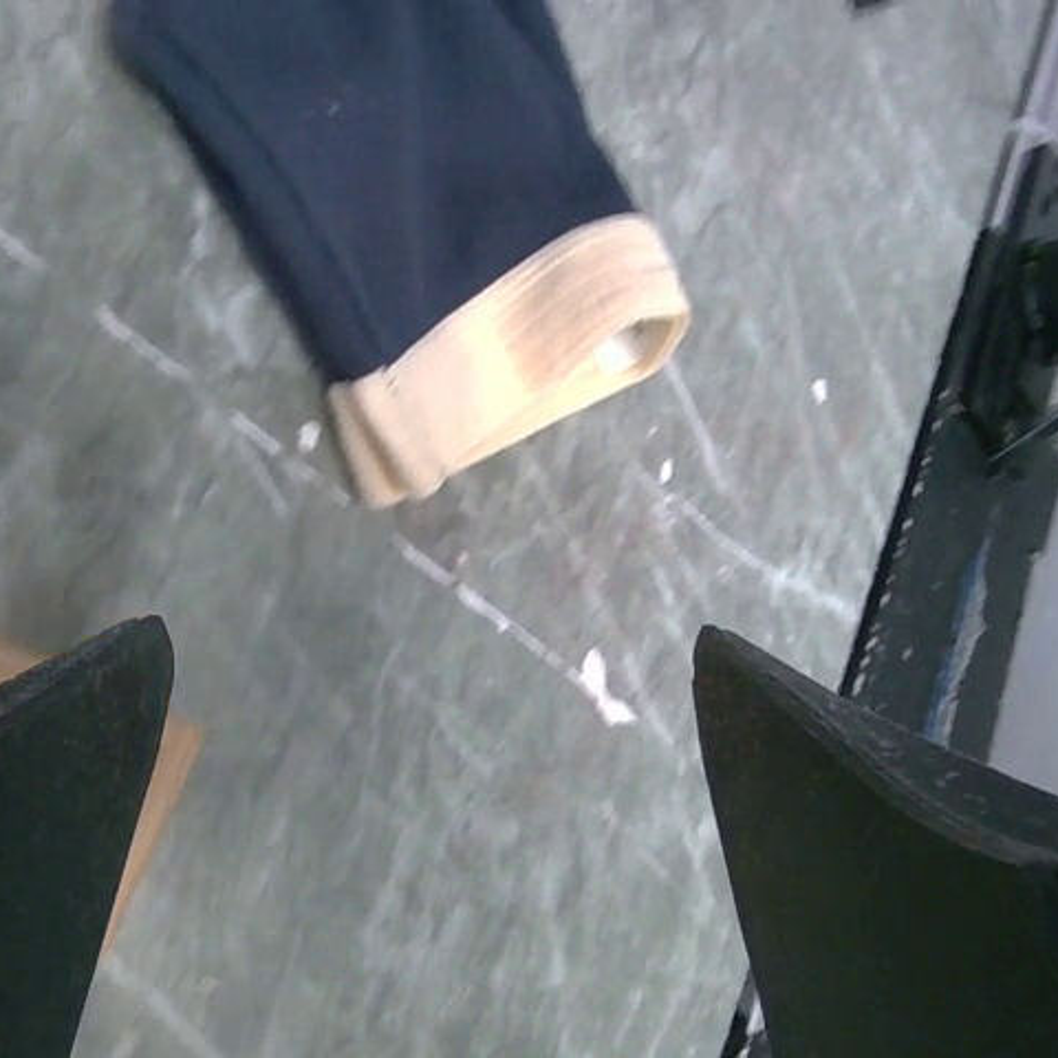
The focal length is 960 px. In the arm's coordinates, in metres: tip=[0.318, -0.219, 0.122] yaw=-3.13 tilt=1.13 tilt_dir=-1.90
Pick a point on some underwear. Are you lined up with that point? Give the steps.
Underwear: at (459, 254)
Where the gripper would land, going straight down: (193, 650)
Gap right in the image ≈ 0.071 m
Gap up in the image ≈ 0.119 m
Image right, in the arm's axes = (cos(yaw), sin(yaw)) = (cos(-3.13), sin(-3.13)) = (-1.000, -0.012)
Image up, in the arm's axes = (-sin(yaw), cos(yaw)) = (0.012, -1.000)
Move = gap right × image right + gap up × image up = 0.071 × (-1.000, -0.012) + 0.119 × (0.012, -1.000) = (-0.070, -0.120) m
Target = tip + move = (0.318, -0.219) + (-0.070, -0.120) = (0.248, -0.339) m
Distance to move = √((-0.070)² + (-0.120)²) = 0.139 m
Lined up (within 0.02 m)? 0.139 ≥ 0.02, so no
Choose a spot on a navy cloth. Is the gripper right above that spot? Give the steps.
Navy cloth: at (382, 115)
Where the gripper would land, going straight down: (193, 650)
Gap right in the image ≈ 0.043 m
Gap up in the image ≈ 0.153 m
Image right, in the arm's axes = (cos(yaw), sin(yaw)) = (cos(-3.13), sin(-3.13)) = (-1.000, -0.012)
Image up, in the arm's axes = (-sin(yaw), cos(yaw)) = (0.012, -1.000)
Move = gap right × image right + gap up × image up = 0.043 × (-1.000, -0.012) + 0.153 × (0.012, -1.000) = (-0.041, -0.154) m
Target = tip + move = (0.318, -0.219) + (-0.041, -0.154) = (0.277, -0.373) m
Distance to move = √((-0.041)² + (-0.154)²) = 0.159 m
Lined up (within 0.02 m)? 0.159 ≥ 0.02, so no
